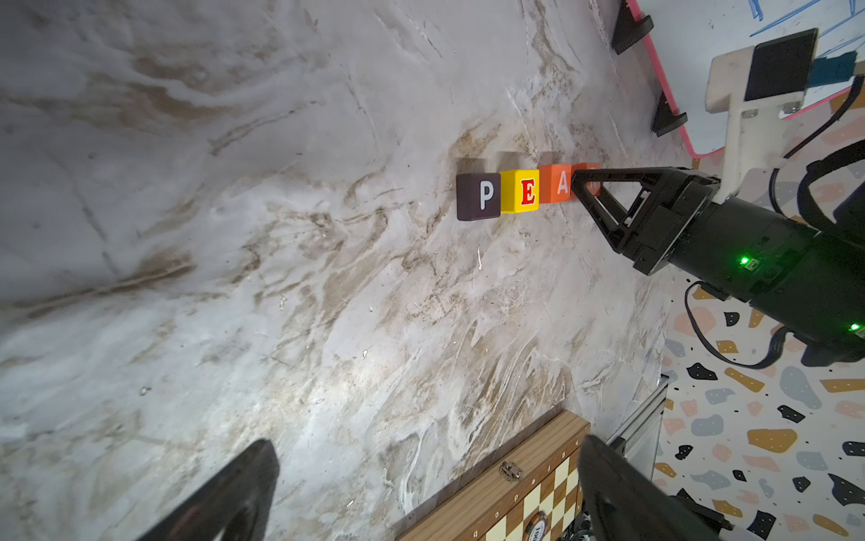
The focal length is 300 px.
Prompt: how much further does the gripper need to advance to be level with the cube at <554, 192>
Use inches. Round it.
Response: Approximately 8 inches.

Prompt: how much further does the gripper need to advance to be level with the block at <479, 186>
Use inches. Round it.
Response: Approximately 6 inches.

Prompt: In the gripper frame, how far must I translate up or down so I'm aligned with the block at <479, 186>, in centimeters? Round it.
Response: Up by 5 centimeters.

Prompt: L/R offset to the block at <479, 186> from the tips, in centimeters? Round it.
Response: Right by 3 centimeters.

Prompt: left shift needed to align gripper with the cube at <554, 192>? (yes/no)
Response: No.

